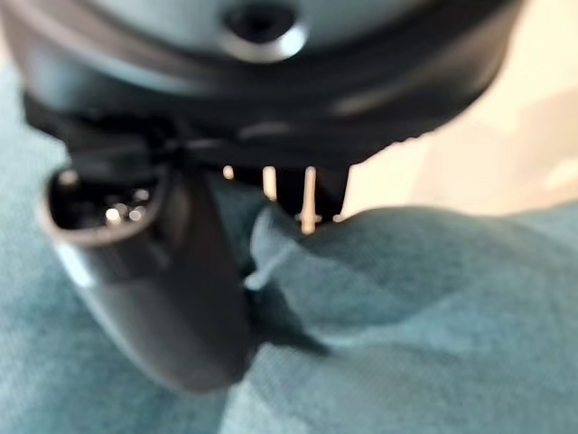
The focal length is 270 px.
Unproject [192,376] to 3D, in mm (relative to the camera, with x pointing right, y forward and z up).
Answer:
(-31, 90, -50)

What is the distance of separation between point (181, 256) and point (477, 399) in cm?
9.4

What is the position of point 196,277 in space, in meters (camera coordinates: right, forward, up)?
(-0.025, 0.074, -0.014)

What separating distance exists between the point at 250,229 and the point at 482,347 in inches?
3.27

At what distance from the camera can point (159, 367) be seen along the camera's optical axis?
0.09 metres

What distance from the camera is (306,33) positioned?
0.146ft

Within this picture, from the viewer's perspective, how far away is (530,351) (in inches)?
3.26

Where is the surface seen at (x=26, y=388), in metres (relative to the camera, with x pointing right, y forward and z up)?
(-0.082, 0.085, -0.051)

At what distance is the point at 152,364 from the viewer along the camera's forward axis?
8.4 centimetres

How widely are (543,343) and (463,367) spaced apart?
2.6 centimetres

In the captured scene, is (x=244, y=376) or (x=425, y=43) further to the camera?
(x=244, y=376)

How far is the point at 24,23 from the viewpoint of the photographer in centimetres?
4.3

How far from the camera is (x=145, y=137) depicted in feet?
0.20

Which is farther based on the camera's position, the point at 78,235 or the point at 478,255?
the point at 478,255

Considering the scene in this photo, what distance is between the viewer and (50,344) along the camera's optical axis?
0.09 metres

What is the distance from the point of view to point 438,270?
0.09 metres

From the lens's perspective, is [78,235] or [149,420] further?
[149,420]

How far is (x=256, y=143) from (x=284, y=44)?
0.082 feet

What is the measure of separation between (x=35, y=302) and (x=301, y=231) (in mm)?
93

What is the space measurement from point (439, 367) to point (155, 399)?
94 millimetres

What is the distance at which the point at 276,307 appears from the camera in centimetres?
9.5
